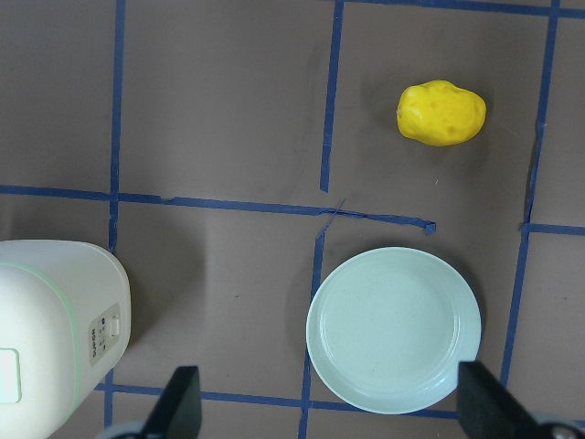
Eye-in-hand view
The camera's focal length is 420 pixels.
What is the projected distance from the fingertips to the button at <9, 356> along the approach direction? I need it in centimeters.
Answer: I'd say 16.3 centimetres.
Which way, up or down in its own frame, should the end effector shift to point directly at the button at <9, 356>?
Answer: You'd move down.
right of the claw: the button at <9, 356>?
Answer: no
